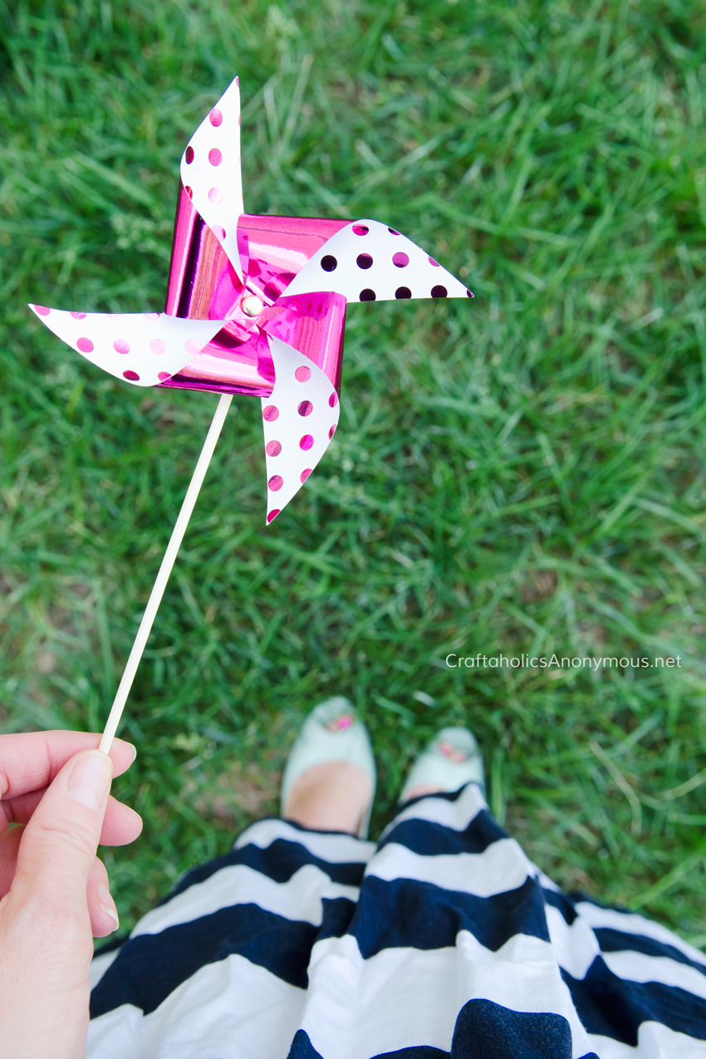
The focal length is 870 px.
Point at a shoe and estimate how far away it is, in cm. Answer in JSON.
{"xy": [330, 746], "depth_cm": 84.0}
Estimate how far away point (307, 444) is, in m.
0.577
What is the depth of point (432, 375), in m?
0.854
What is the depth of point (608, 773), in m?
0.850
